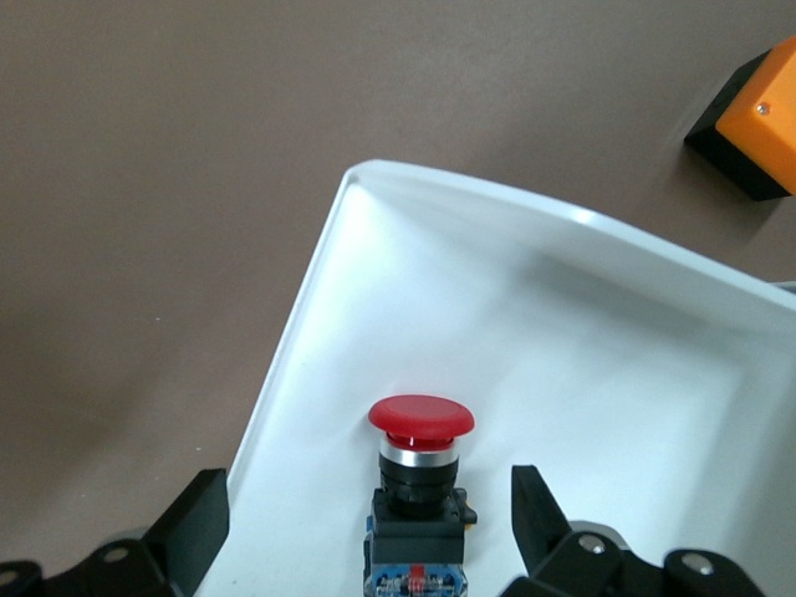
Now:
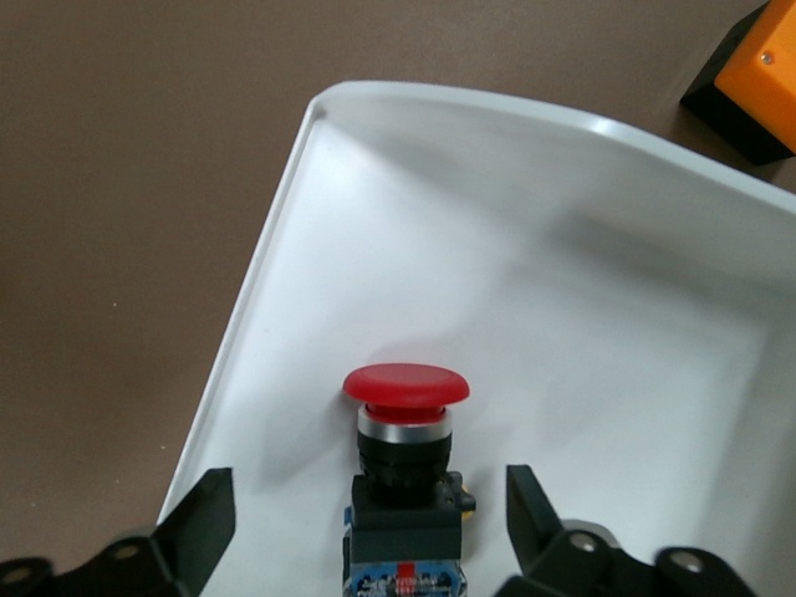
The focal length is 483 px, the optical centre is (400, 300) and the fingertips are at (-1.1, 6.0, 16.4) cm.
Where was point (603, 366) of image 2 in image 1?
[594, 399]
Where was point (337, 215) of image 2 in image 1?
[366, 267]
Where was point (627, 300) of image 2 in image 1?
[617, 342]
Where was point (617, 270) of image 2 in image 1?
[608, 317]
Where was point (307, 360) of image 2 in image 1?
[338, 390]
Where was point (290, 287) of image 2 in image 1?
[325, 329]
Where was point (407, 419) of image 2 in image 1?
[421, 447]
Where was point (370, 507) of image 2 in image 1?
[389, 517]
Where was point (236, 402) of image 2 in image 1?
[277, 423]
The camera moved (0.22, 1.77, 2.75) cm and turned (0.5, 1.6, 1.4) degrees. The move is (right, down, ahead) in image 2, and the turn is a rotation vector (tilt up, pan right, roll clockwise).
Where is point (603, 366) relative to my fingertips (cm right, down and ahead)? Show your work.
In image 1: (594, 399)
Lens distortion: small
Corrected for the turn = (594, 399) rotated by (-0.5, -1.6, -1.4) degrees = (581, 398)
Shift in y = 398 - 366 = 32 px
Pixels from centre = 398 - 300 = 98 px
Depth = (focal length × move down - pixels from centre × move ahead) / shift = (483 × 1.77 - 98 × 2.75) / 32 = (854.91 - 269.5) / 32 = 585.41 / 32 = 18.3 cm
Right of the camera = (x - centre x) × depth / focal length = (603 - 400) × 18.3 / 483 = 7.7 cm
Down from the camera = (y - centre y) × depth / focal length = (366 - 300) × 18.3 / 483 = 2.5 cm
Offset = (right, down, depth) - fingertips = (7.7, 2.5, 18.3) - (-1.1, 6.0, 16.4) = (8.8, -3.5, 1.9) cm
Would the fingertips close on that exact spot? no
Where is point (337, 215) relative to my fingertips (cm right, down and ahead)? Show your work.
In image 1: (366, 267)
Lens distortion: small
Corrected for the turn = (366, 267) rotated by (-0.5, -1.6, -1.4) degrees = (352, 272)
Shift in y = 272 - 215 = 57 px
Pixels from centre = 272 - 300 = -28 px
Depth = (focal length × move down - pixels from centre × move ahead) / shift = (483 × 1.77 - (-28) × 2.75) / 57 = (854.91 - (-77)) / 57 = 931.91 / 57 = 16.3 cm
Right of the camera = (x - centre x) × depth / focal length = (337 - 400) × 16.3 / 483 = -2.1 cm
Down from the camera = (y - centre y) × depth / focal length = (215 - 300) × 16.3 / 483 = -2.9 cm
Offset = (right, down, depth) - fingertips = (-2.1, -2.9, 16.3) - (-1.1, 6.0, 16.4) = (-1.0, -8.9, -0.1) cm
Would the fingertips close on that exact spot? no
